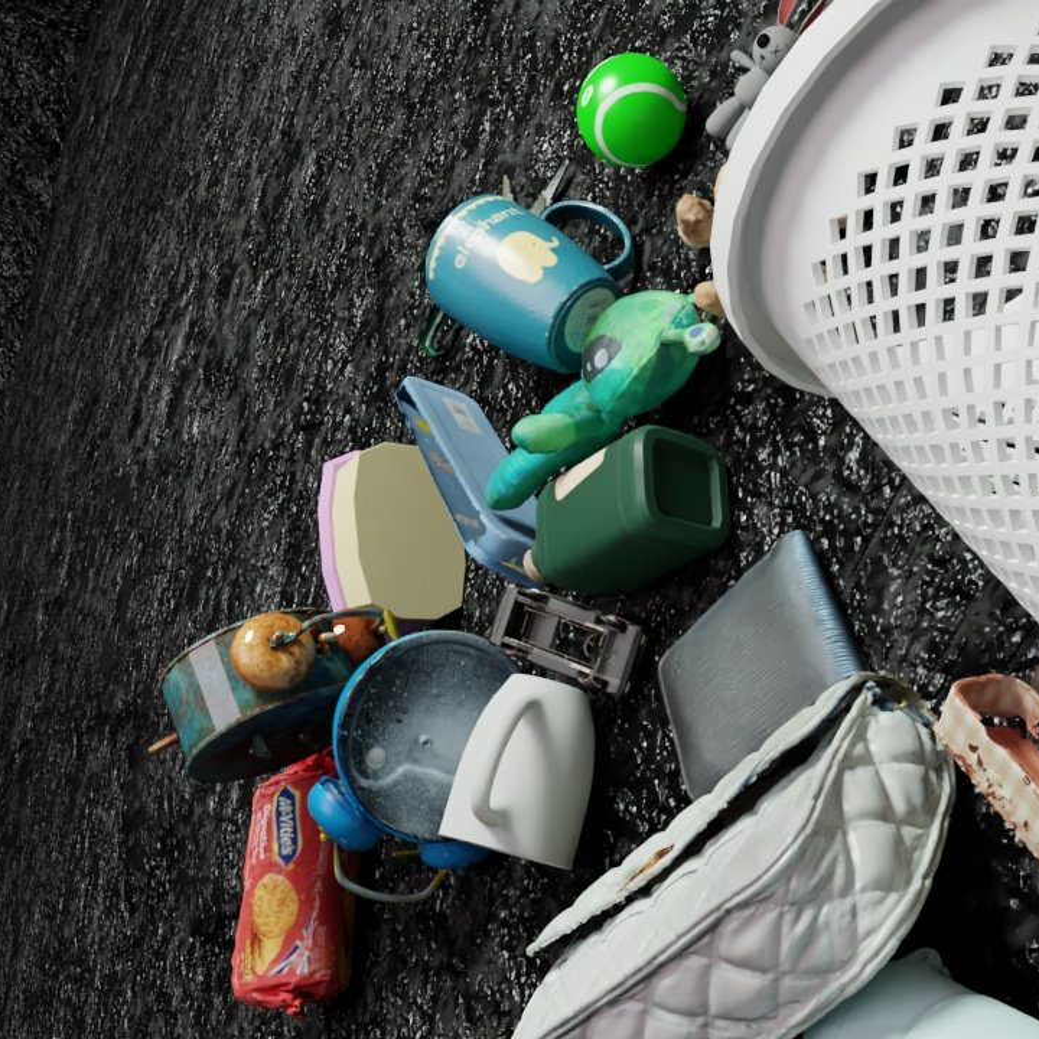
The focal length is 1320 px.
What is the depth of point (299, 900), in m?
0.841
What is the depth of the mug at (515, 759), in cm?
68.0
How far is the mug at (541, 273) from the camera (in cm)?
80.4
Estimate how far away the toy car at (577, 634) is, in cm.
71.6
